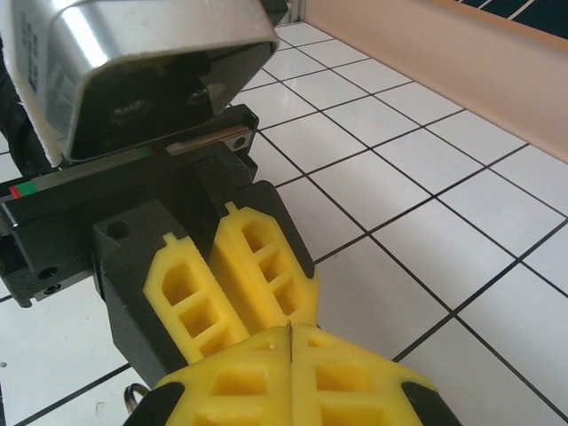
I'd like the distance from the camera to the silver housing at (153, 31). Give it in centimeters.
Depth: 6.0cm.

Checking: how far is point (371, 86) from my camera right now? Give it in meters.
It's 0.547m away.

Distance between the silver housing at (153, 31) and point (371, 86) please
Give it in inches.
approx 21.3in

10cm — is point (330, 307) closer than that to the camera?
no

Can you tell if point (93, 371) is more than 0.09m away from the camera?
yes

